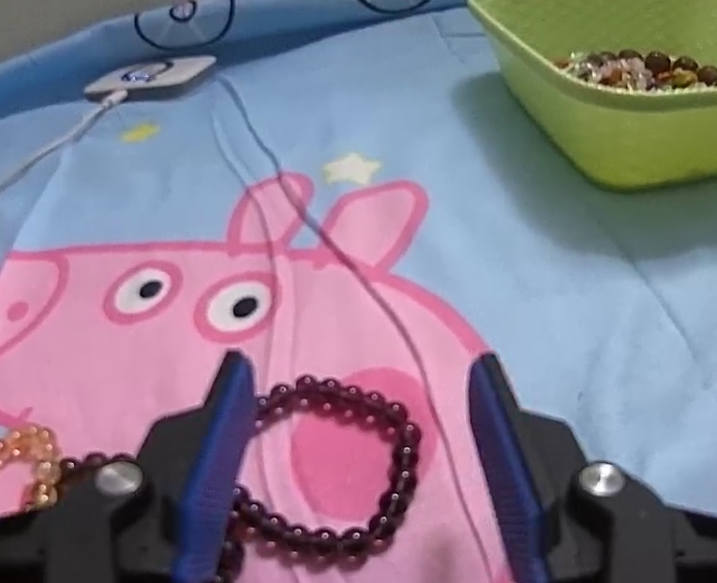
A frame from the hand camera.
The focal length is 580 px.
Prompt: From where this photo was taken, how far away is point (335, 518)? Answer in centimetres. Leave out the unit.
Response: 14.3

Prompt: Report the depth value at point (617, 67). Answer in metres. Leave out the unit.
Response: 0.259

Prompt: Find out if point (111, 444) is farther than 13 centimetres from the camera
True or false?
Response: True

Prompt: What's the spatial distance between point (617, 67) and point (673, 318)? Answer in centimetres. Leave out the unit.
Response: 15.4

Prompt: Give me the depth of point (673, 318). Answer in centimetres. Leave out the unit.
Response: 17.1

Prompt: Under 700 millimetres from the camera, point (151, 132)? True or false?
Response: True

